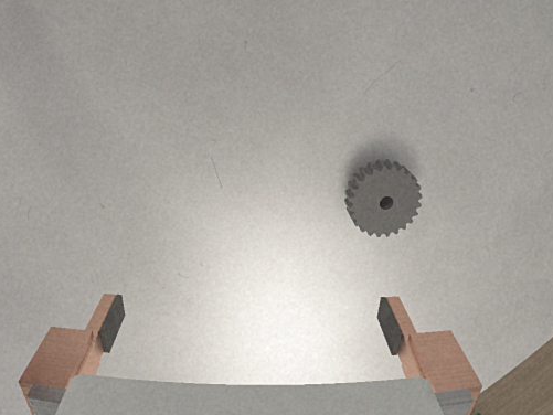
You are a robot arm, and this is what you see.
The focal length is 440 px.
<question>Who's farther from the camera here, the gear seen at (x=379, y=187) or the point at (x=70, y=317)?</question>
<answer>the point at (x=70, y=317)</answer>
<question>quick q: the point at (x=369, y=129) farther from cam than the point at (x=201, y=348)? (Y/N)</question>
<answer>N</answer>
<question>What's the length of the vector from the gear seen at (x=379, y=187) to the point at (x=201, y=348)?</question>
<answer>about 18.7cm</answer>
